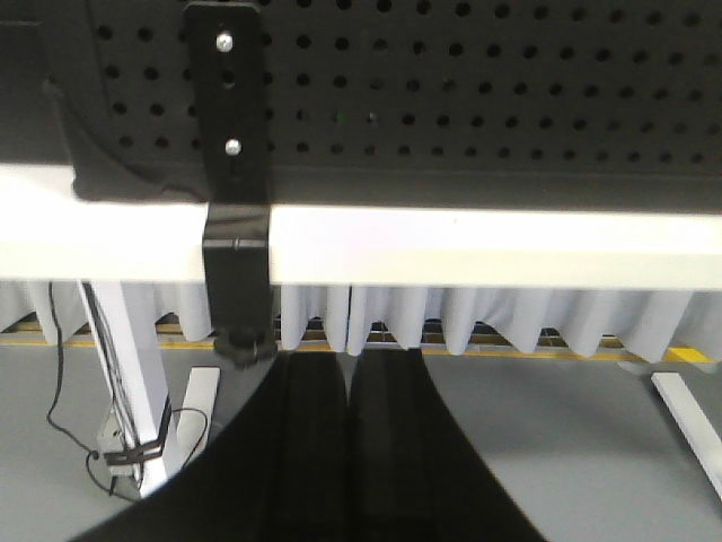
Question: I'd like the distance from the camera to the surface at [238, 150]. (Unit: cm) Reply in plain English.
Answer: Looking through the camera, the surface at [238, 150] is about 26.2 cm away.

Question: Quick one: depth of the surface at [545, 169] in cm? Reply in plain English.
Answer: The surface at [545, 169] has a depth from the camera of 28.2 cm.

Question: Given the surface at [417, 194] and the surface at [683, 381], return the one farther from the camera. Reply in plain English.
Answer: When the surface at [417, 194] and the surface at [683, 381] are compared by camera distance, the farther is the surface at [683, 381].

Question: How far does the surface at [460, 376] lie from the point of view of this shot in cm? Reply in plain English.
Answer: Along the camera's viewing axis, the surface at [460, 376] is 130.8 cm out.

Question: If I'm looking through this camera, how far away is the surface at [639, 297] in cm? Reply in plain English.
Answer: The distance between the lens and the surface at [639, 297] is 127.7 cm.

